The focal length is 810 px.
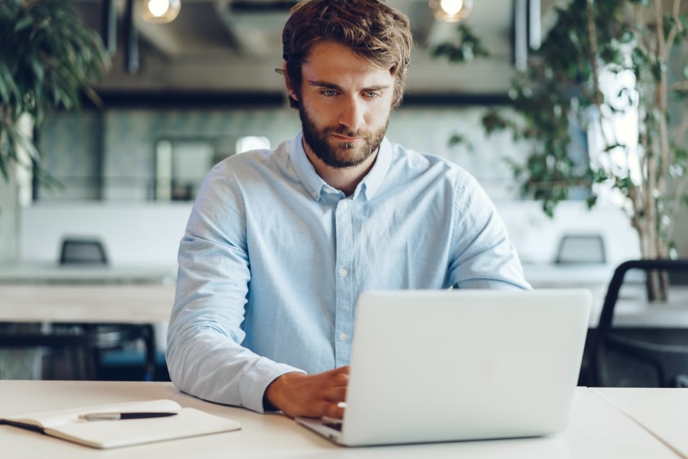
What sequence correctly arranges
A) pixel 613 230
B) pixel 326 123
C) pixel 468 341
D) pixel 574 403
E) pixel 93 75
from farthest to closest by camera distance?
1. pixel 613 230
2. pixel 93 75
3. pixel 326 123
4. pixel 574 403
5. pixel 468 341

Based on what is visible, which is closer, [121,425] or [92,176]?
[121,425]

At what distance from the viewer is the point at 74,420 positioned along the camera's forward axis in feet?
3.44

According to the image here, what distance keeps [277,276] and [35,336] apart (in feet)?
3.01

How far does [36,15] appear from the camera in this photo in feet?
9.62

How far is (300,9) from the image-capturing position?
1.65 meters

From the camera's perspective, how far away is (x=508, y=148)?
42.1 feet

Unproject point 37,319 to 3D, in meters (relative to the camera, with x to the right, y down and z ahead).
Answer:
(-0.94, 0.28, 2.50)

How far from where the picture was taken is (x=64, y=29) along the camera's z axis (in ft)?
9.93

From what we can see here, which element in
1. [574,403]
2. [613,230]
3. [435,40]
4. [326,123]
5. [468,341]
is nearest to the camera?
[468,341]

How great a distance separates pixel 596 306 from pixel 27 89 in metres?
2.16

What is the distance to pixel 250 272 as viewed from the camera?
1596 mm

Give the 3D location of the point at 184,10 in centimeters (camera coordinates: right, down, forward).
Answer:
(-201, -275, 1022)

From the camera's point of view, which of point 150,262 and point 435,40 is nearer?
point 150,262

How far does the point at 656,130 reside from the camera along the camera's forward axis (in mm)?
3371

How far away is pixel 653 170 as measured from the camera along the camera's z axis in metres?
3.39

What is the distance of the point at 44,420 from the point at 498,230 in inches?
37.7

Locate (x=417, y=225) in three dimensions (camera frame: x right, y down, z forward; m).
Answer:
(0.15, -0.01, 1.65)

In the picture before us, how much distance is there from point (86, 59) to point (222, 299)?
6.70 ft

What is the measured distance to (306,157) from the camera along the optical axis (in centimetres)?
166

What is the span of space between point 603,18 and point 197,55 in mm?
10408

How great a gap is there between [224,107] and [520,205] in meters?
5.36
